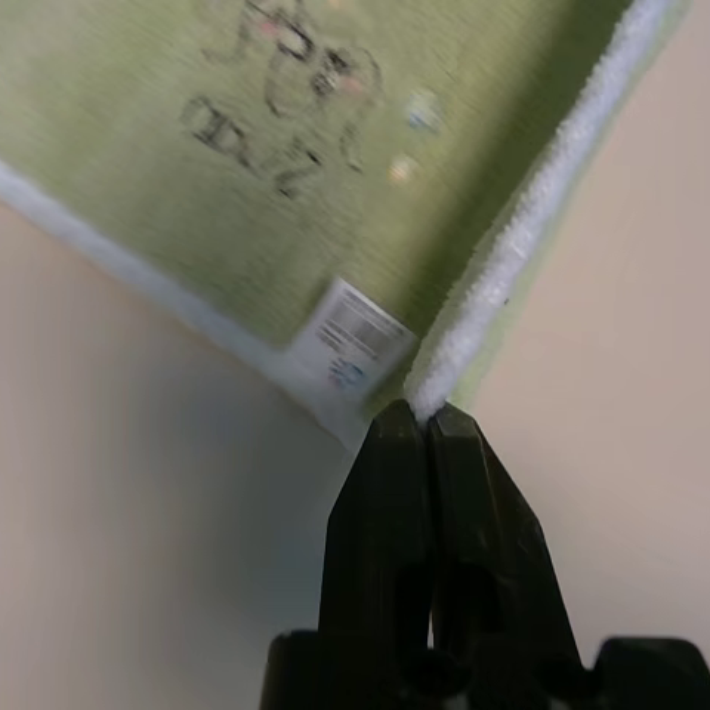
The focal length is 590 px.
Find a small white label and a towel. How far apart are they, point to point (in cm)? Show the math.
Small white label: pixel (351, 343), depth ≈ 16.0 cm
Towel: pixel (335, 181), depth ≈ 15.8 cm
Difference in the image plane ≈ 4.4 cm
Depth difference = 16.0 − 15.8 = 0.2 cm
Straight-line distance = √(difference in the image plane² + depth difference²) = √(4.4² + 0.2²) = 4.4 cm
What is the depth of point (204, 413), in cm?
16.5
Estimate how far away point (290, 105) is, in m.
0.156
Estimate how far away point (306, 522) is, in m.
0.166
